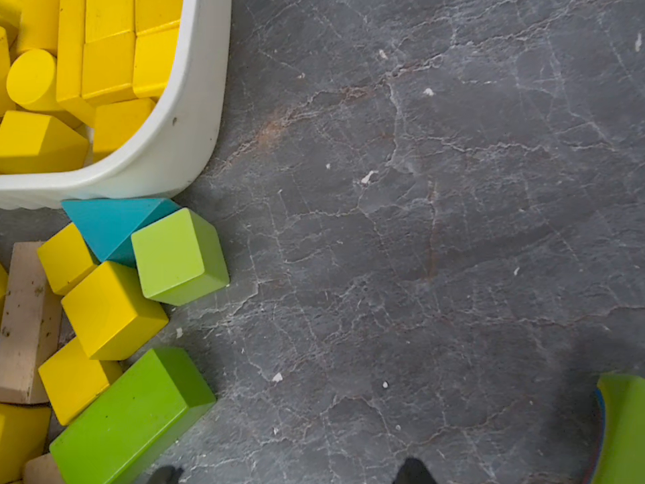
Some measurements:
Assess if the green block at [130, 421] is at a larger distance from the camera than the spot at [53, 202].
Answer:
no
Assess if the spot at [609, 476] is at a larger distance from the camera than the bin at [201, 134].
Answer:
no
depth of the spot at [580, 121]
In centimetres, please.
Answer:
20.5 cm
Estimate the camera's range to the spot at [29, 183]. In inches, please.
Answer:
6.5 in
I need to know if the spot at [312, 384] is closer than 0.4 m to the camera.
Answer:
yes
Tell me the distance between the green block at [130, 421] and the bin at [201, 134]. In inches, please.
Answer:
4.7 in
